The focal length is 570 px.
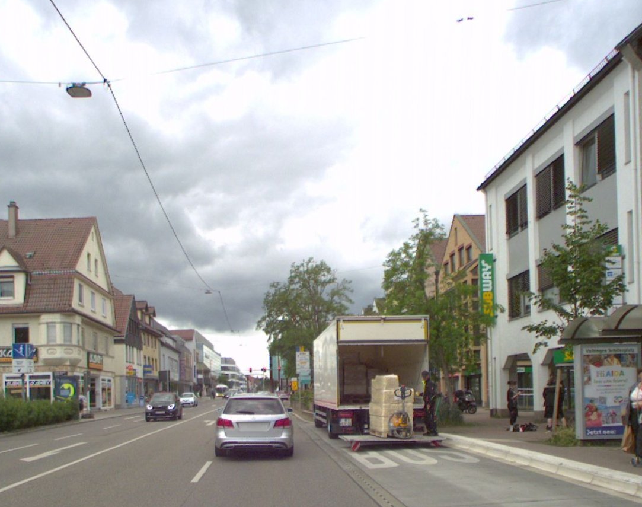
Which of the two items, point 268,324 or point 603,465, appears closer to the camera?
point 603,465

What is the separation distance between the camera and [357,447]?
13916 mm

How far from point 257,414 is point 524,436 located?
791 centimetres

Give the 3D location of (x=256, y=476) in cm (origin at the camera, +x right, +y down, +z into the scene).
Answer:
(-114, 381, 950)

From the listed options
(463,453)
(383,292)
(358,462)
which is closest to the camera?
(358,462)

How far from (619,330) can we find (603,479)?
3.87 metres

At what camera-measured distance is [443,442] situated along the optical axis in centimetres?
1456

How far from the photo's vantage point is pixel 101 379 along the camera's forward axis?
44.4 metres

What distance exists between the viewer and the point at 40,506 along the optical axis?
663 cm

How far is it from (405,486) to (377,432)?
19.5 feet

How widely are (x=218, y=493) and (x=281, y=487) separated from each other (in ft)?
3.71

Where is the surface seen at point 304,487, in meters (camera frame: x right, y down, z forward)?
(-0.25, 3.54, 8.45)

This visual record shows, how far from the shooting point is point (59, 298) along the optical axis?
38250mm

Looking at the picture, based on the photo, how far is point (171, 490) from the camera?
26.4 feet

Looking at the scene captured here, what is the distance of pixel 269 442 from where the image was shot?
11.6 m

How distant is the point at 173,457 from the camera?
40.5ft

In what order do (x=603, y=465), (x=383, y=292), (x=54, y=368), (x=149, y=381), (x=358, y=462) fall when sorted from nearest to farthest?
(x=603, y=465) → (x=358, y=462) → (x=383, y=292) → (x=54, y=368) → (x=149, y=381)

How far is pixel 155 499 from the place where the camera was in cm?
729

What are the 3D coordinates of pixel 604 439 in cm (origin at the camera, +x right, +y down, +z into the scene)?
(599, 393, 1252)

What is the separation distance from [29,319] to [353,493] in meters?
35.9

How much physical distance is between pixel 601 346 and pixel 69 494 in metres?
11.1

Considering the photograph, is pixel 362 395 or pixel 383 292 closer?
pixel 362 395

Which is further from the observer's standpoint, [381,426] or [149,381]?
[149,381]
